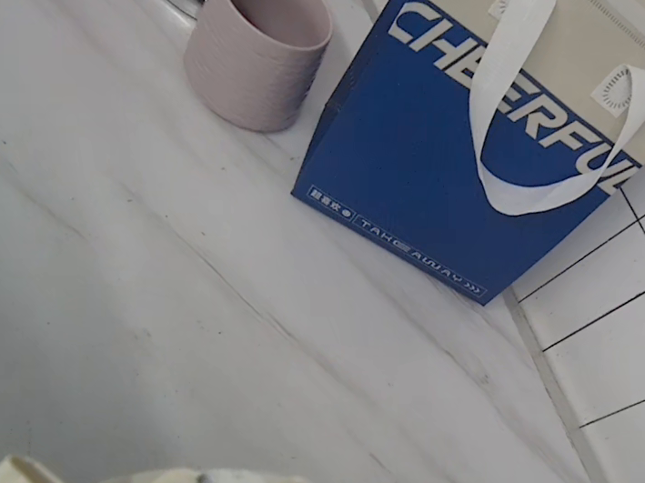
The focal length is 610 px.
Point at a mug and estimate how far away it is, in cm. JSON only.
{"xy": [254, 53], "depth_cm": 45.1}
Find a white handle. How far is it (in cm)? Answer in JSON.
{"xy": [527, 11], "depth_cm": 35.9}
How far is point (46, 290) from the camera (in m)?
0.373
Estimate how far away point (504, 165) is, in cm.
43.8
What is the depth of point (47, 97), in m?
0.427
